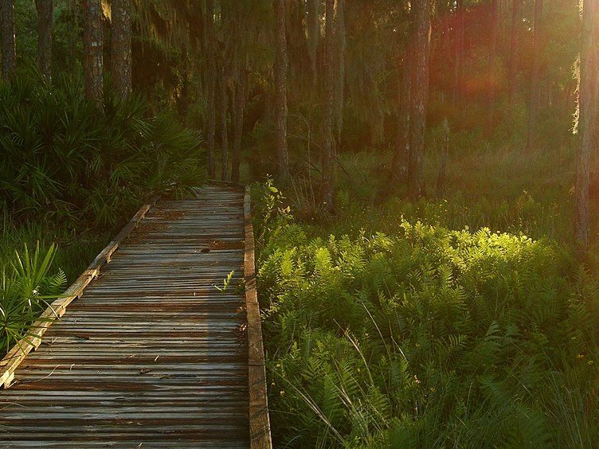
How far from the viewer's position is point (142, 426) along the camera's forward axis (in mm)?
3999

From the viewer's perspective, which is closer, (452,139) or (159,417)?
(159,417)

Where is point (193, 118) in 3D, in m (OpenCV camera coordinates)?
(-4.87, -4.91, 32.45)

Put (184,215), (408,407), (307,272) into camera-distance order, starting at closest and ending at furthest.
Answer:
(408,407) → (307,272) → (184,215)

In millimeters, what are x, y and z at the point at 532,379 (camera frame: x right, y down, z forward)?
(1762, 1172, 5342)

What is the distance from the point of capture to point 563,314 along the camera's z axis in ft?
23.3

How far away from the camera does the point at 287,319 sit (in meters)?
6.14

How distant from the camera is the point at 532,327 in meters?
6.78

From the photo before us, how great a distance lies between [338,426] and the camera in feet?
14.8

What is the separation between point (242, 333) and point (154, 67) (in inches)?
859

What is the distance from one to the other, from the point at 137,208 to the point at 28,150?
191cm

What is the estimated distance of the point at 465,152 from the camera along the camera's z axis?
24.4 metres

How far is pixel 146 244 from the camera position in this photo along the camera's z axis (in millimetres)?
9220

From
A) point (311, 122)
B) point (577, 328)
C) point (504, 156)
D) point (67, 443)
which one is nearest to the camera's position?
point (67, 443)

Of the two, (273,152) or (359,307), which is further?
(273,152)

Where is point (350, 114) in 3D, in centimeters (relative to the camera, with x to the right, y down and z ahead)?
(189, -412, 2627)

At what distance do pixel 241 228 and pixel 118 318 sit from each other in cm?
438

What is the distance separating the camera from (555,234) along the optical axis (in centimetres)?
1144

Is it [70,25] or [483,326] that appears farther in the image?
[70,25]

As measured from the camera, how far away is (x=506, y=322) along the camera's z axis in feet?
22.1

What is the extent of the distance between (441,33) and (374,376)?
1071 inches

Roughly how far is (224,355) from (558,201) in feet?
38.4

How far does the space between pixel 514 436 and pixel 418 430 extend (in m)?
0.56
